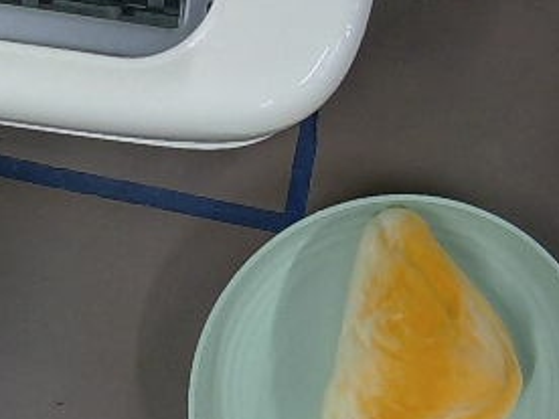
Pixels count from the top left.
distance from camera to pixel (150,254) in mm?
451 millimetres
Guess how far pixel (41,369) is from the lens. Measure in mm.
449 millimetres
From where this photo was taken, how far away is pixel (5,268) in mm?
445 millimetres
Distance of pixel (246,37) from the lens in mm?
293 millimetres
